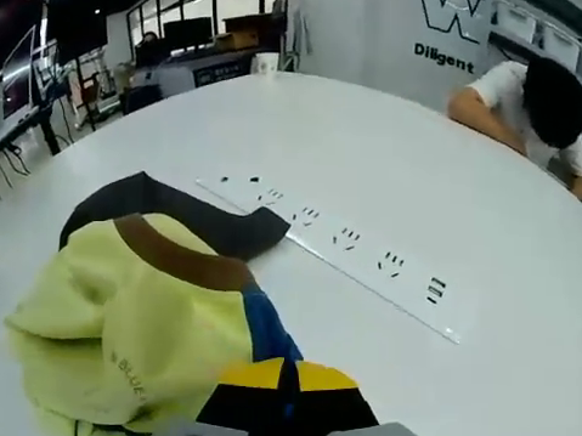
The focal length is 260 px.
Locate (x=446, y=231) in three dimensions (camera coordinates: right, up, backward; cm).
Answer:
(17.6, -1.1, -25.1)

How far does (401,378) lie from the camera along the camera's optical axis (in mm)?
135

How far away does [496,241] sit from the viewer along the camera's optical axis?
232 mm

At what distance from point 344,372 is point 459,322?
0.105m

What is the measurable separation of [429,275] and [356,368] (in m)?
0.113

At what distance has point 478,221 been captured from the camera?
0.263 metres

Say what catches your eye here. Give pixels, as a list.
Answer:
- garment (130, 322)

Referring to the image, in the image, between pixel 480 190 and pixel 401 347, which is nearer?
pixel 401 347

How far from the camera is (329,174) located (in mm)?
367

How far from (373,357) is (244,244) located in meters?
0.153

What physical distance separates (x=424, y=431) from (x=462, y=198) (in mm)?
305

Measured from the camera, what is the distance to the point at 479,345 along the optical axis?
142mm

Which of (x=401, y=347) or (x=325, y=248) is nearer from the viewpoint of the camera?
(x=401, y=347)

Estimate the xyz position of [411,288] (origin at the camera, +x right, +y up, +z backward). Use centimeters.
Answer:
(10.3, -5.8, -19.6)

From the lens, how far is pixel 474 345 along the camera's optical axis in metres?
0.143

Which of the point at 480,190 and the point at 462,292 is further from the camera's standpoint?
the point at 480,190

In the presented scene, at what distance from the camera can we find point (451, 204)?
293mm

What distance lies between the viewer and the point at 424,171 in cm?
36.8
